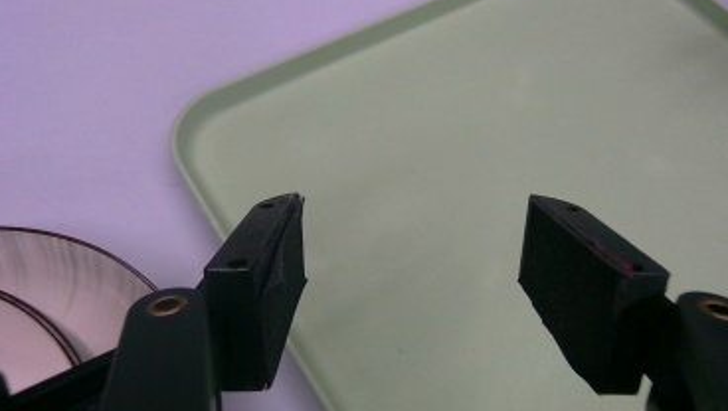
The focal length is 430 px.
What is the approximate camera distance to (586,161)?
288 millimetres

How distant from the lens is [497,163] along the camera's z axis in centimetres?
28.0

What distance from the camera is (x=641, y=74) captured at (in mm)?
320

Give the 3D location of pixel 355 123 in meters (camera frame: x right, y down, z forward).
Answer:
(-0.005, -0.053, 0.277)

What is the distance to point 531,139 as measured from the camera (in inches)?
11.37

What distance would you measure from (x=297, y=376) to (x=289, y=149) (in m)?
0.13

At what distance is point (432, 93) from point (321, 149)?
8.8 cm

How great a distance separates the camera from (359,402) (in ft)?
0.71

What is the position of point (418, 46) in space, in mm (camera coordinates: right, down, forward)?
(39, -114, 306)

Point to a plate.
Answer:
[42,293]

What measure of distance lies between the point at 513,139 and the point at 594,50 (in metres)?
0.11

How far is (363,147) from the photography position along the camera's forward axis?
0.891 feet

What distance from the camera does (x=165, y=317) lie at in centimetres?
6.4

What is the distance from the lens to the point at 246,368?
0.242 feet

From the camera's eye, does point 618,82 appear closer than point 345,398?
No

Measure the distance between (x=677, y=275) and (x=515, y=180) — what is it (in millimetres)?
118

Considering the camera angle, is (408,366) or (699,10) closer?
(408,366)
